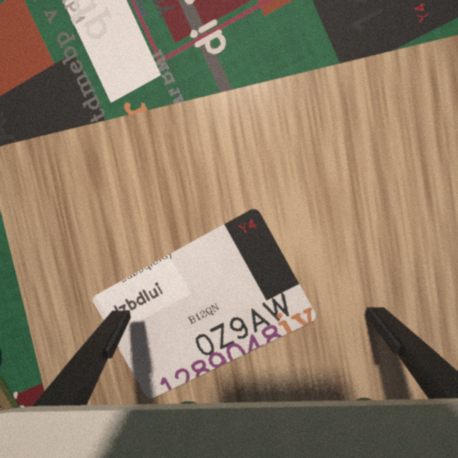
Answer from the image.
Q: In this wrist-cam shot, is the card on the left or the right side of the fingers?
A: Left, that's it.
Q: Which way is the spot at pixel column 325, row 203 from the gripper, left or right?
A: The answer is right.
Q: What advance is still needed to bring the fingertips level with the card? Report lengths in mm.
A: I'd say 8mm.
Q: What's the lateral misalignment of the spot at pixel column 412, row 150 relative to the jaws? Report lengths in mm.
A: 64mm to the right, more or less.
